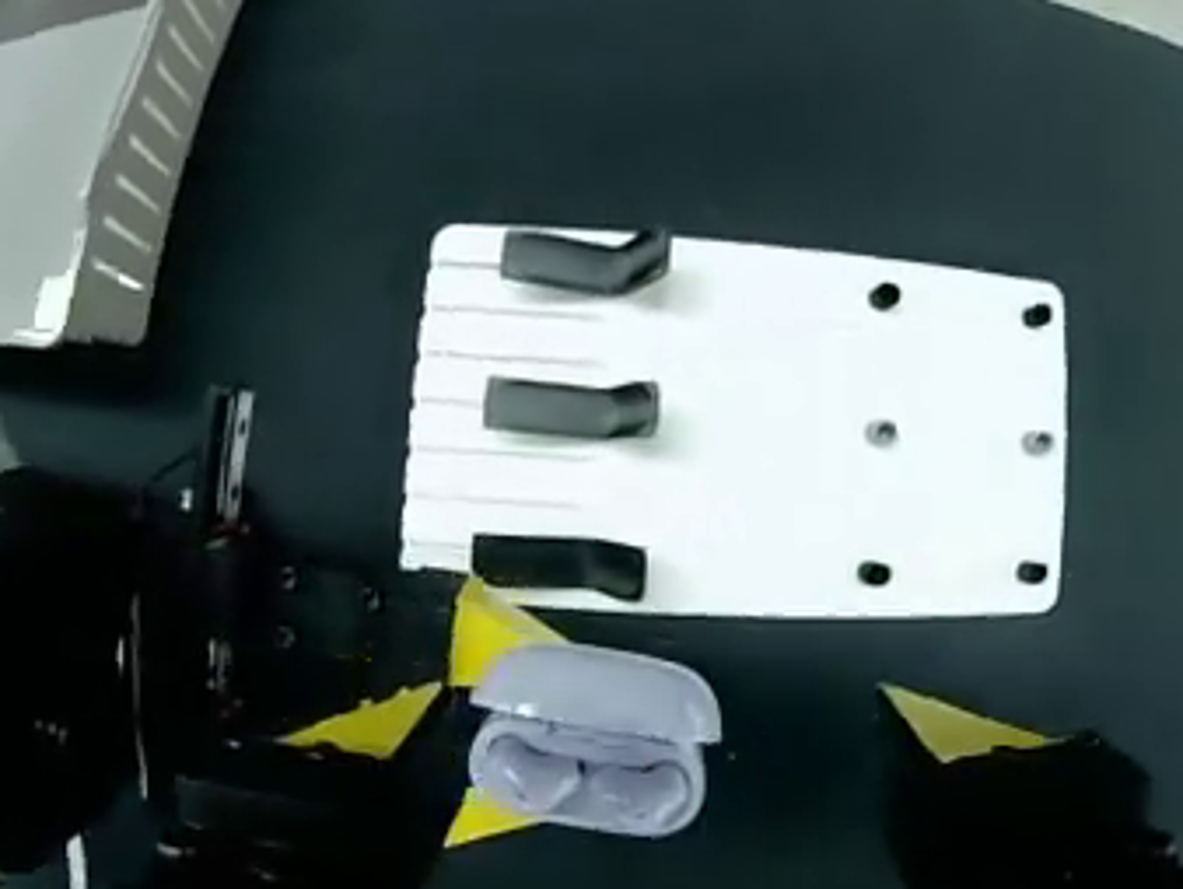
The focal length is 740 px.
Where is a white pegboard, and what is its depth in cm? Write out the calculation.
Location: (834, 435)
Edge pixels: (727, 615), (751, 245)
Apparent span = sqrt((751 - 727)^2 + (615 - 245)^2) = 371 px
Real span: about 16.0 cm
Distance from the camera = focal length * real span / apparent span = 740 * 16.0 / 371 = 31.9 cm
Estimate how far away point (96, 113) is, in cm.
31.7
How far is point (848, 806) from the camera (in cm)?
30.4
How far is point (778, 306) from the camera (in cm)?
31.5
